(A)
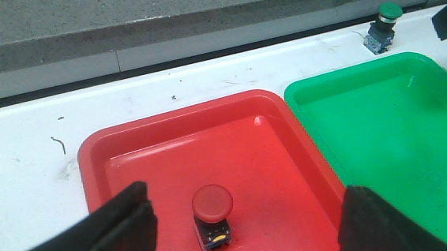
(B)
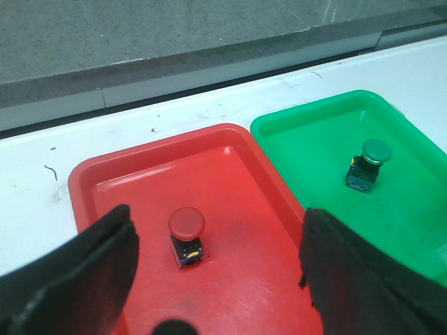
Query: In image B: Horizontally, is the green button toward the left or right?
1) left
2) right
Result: 2)
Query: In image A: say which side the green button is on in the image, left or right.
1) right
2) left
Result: 1)
